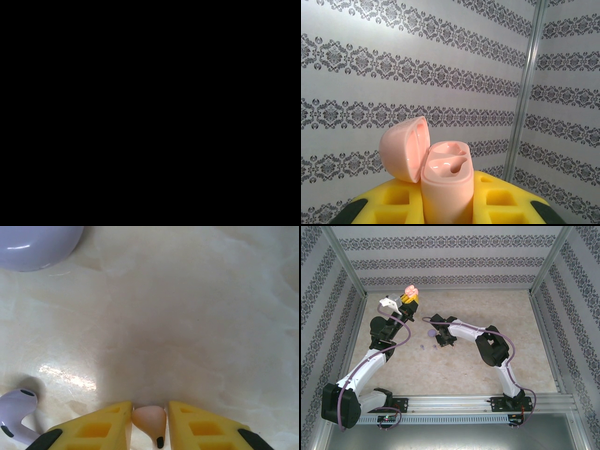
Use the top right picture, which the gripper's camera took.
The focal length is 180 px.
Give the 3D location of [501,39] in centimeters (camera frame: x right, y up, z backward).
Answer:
(21.4, 29.4, -72.6)

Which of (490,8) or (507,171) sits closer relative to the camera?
(490,8)

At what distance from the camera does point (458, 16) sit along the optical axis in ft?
1.932

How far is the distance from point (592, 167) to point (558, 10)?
0.635 m

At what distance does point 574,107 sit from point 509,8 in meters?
0.462

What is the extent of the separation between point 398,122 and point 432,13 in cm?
33.4

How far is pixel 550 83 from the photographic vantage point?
0.772 metres

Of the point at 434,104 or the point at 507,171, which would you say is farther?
the point at 507,171

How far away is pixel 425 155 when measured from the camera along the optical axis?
86mm

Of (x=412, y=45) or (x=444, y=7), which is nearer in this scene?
(x=412, y=45)

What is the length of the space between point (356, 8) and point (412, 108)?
0.943 ft

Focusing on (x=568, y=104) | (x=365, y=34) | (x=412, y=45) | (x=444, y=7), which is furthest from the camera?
(x=568, y=104)

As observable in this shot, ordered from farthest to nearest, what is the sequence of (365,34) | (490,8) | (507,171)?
(507,171)
(490,8)
(365,34)

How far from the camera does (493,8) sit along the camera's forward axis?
2.204ft

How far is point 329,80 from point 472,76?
0.448m

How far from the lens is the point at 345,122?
455 mm

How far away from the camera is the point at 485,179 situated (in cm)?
7.7

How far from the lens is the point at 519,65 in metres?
0.826

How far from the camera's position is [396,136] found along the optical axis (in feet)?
0.217

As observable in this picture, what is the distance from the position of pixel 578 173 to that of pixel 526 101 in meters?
0.354

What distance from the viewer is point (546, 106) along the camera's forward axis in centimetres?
78.5

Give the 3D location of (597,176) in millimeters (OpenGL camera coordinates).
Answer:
(528, -220, -637)

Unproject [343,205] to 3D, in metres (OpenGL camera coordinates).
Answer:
(-0.280, -0.246, -0.488)
